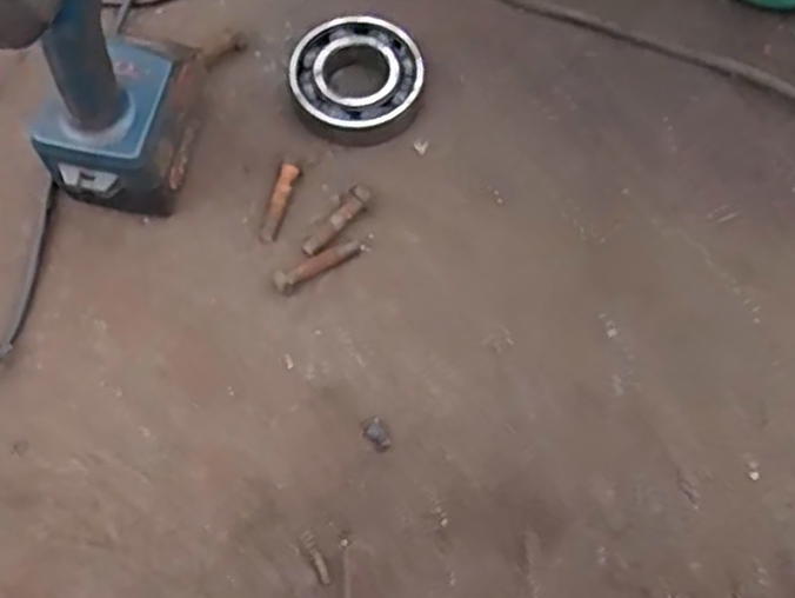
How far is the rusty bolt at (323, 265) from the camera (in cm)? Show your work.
Endpoints: (275, 285), (361, 242)
Physical size ~ 6.4 cm
Size in pixels = sqrt((361 - 275)**2 + (285 - 242)**2) = 96 px
Focal length ~ 840 px
Distance from the camera = focal length * physical size / size in pixels = 840 * 6.4 / 96 = 56.0 cm
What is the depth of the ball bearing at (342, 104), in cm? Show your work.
Endpoints: (287, 80), (425, 80)
Physical size ~ 9.9 cm
Size in pixels = 425 - 287 = 138 px
Distance from the camera = focal length * physical size / size in pixels = 840 * 9.9 / 138 = 60.3 cm
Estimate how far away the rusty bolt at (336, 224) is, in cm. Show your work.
Endpoints: (366, 187), (308, 255)
Physical size ~ 6.1 cm
Size in pixels = sqrt((366 - 308)**2 + (255 - 187)**2) = 89 px
Distance from the camera = focal length * physical size / size in pixels = 840 * 6.1 / 89 = 57.6 cm
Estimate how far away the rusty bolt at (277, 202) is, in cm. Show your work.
Endpoints: (292, 163), (265, 242)
Physical size ~ 5.7 cm
Size in pixels = sqrt((292 - 265)**2 + (242 - 163)**2) = 83 px
Distance from the camera = focal length * physical size / size in pixels = 840 * 5.7 / 83 = 57.7 cm
